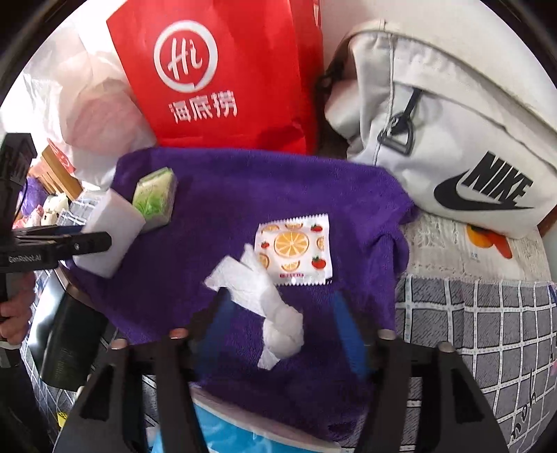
The range from the camera to the point at 360,304 is 5.4 in.
Between the point at 188,136 and the point at 343,399, the one that lies farther from the camera is the point at 188,136.
Relative to the camera, the point at 421,201 sits at a depth of 7.1 in.
The straight-line distance between the point at 109,205 and the point at 360,304 is 8.9 in.
The segment joining the point at 401,178 and the point at 421,201 has a length of 1.4 in.
Measured point to point, the point at 343,399 and the point at 188,136 are 12.2 in apart.
